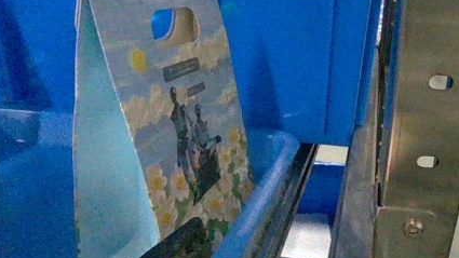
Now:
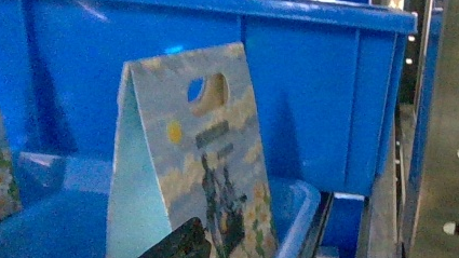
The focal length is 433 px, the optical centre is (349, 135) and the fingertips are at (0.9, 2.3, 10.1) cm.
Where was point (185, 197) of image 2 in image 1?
[152, 127]
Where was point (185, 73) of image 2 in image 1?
[149, 1]
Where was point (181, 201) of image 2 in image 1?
[149, 131]
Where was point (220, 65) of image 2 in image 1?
[188, 0]
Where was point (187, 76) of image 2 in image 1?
[151, 5]
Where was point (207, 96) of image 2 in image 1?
[176, 34]
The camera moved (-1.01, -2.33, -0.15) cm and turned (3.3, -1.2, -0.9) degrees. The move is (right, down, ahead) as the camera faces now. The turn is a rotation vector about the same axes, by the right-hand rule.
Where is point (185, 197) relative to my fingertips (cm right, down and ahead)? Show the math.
Same point in image 1: (152, 127)
Lens distortion: small
Corrected for the turn = (152, 127) rotated by (-3.3, 1.2, 0.9) degrees = (163, 149)
Parallax in y = 149 − 197 = -48 px
Pixels from centre = 149 − 135 = 14 px
Depth = (focal length × move down − pixels from centre × move ahead) ÷ parallax = (433 × (-2.33) − 14 × (-0.15)) ÷ (-48) = (-1008.89 − (-2.1)) ÷ (-48) = -1006.79 ÷ (-48) = 21.0 cm
Right of the camera = (x − centre x) × depth ÷ focal length = (185 − 349) × 21.0 ÷ 433 = -8.0 cm
Down from the camera = (y − centre y) × depth ÷ focal length = (197 − 135) × 21.0 ÷ 433 = 3.0 cm
From the fingertips = (right, down, depth) − fingertips = (-8.0, 3.0, 21.0) − (0.9, 2.3, 10.1) = (-8.9, 0.7, 10.9) cm
Between the fingers? no
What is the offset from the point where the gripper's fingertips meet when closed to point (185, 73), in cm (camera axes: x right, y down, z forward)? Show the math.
Same point in image 1: (149, 1)
Lens distortion: small
Corrected for the turn = (149, 1) rotated by (-3.3, 1.2, 0.9) degrees = (165, 26)
Parallax in y = 26 − 73 = -47 px
Pixels from centre = 26 − 135 = -109 px
Depth = (focal length × move down − pixels from centre × move ahead) ÷ parallax = (433 × (-2.33) − (-109) × (-0.15)) ÷ (-47) = (-1008.89 − 16.35) ÷ (-47) = -1025.24 ÷ (-47) = 21.8 cm
Right of the camera = (x − centre x) × depth ÷ focal length = (185 − 349) × 21.8 ÷ 433 = -8.3 cm
Down from the camera = (y − centre y) × depth ÷ focal length = (73 − 135) × 21.8 ÷ 433 = -3.1 cm
From the fingertips = (right, down, depth) − fingertips = (-8.3, -3.1, 21.8) − (0.9, 2.3, 10.1) = (-9.2, -5.4, 11.7) cm
Between the fingers? no
